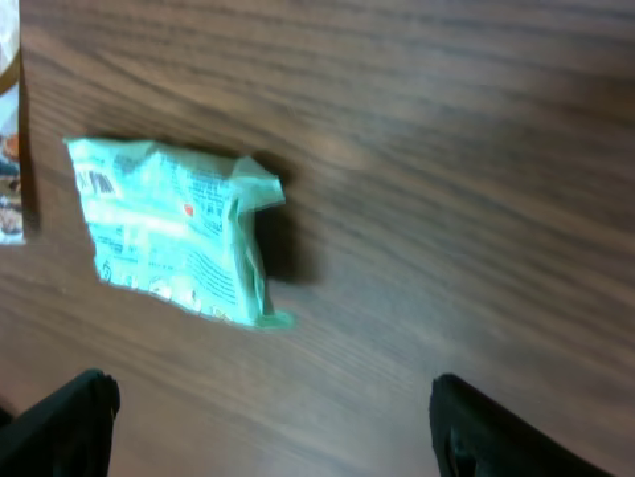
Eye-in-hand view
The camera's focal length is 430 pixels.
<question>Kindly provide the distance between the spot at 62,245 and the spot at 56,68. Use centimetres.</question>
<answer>around 10.7 cm</answer>
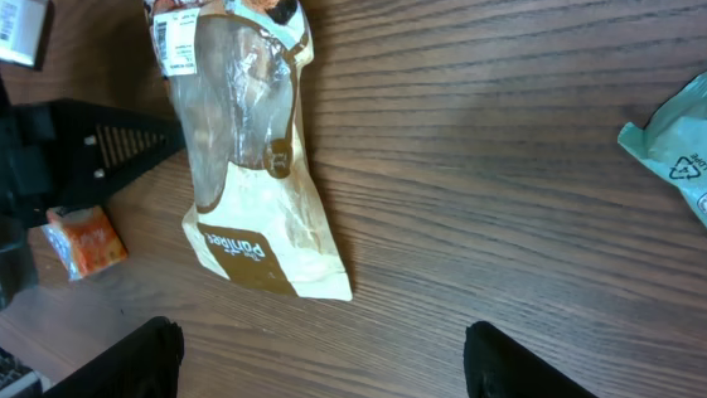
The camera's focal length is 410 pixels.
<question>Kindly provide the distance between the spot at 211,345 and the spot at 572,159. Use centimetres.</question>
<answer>around 34.8 cm</answer>
